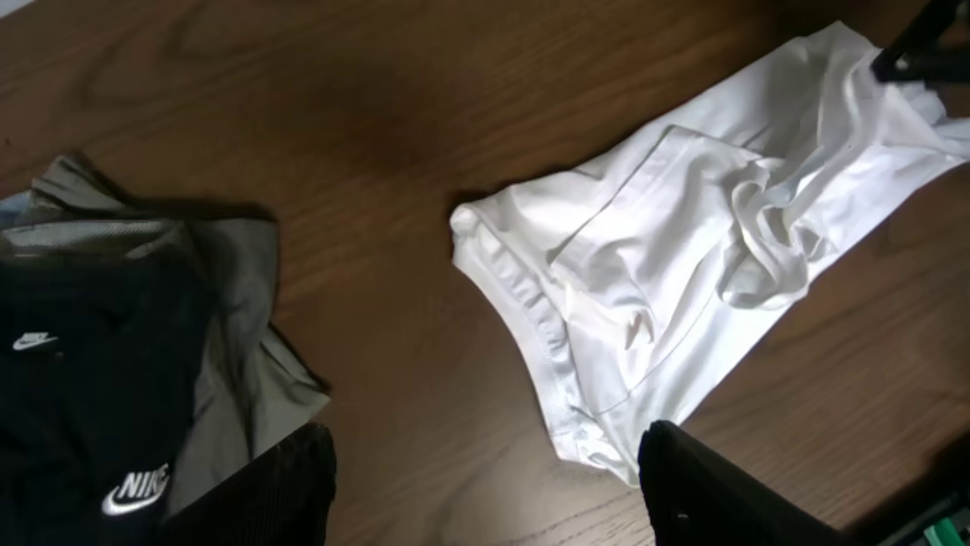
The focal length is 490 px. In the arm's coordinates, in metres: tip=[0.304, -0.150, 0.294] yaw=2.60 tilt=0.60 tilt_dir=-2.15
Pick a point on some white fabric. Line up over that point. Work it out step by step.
White fabric: pixel (641, 257)
Where the gripper would land: (476, 367)
Offset right in the image ≈ 0.130 m
Offset up in the image ≈ 0.088 m
Image right, in the arm's axes = (cos(yaw), sin(yaw)) = (cos(2.60), sin(2.60)) = (-0.857, 0.516)
Image up, in the arm's axes = (-sin(yaw), cos(yaw)) = (-0.516, -0.857)
Move = offset right · image right + offset up · image up = 0.130 · (-0.857, 0.516) + 0.088 · (-0.516, -0.857) = (-0.157, -0.008) m
New position = tip + move = (0.304, -0.150) + (-0.157, -0.008) = (0.147, -0.158) m
Length of the move = √((-0.157)² + (-0.008)²) = 0.157 m
Already lined up (within 0.02 m)? 0.157 ≥ 0.02, so no
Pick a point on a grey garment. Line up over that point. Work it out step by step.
Grey garment: pixel (261, 396)
Where the gripper would land: (476, 367)
Offset right in the image ≈ -0.158 m
Offset up in the image ≈ -0.021 m
Image right, in the arm's axes = (cos(yaw), sin(yaw)) = (cos(2.60), sin(2.60)) = (-0.857, 0.516)
Image up, in the arm's axes = (-sin(yaw), cos(yaw)) = (-0.516, -0.857)
Move = offset right · image right + offset up · image up = -0.158 · (-0.857, 0.516) + (-0.021) · (-0.516, -0.857) = (0.146, -0.064) m
New position = tip + move = (0.304, -0.150) + (0.146, -0.064) = (0.450, -0.214) m
Length of the move = √(0.146² + (-0.064)²) = 0.159 m
Already lined up (within 0.02 m)? 0.159 ≥ 0.02, so no
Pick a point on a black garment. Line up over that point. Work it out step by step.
Black garment: pixel (102, 317)
Where the gripper would land: (476, 367)
Offset right in the image ≈ -0.223 m
Offset up in the image ≈ 0.031 m
Image right, in the arm's axes = (cos(yaw), sin(yaw)) = (cos(2.60), sin(2.60)) = (-0.857, 0.516)
Image up, in the arm's axes = (-sin(yaw), cos(yaw)) = (-0.516, -0.857)
Move = offset right · image right + offset up · image up = -0.223 · (-0.857, 0.516) + 0.031 · (-0.516, -0.857) = (0.175, -0.142) m
New position = tip + move = (0.304, -0.150) + (0.175, -0.142) = (0.479, -0.292) m
Length of the move = √(0.175² + (-0.142)²) = 0.225 m
Already lined up (within 0.02 m)? 0.225 ≥ 0.02, so no
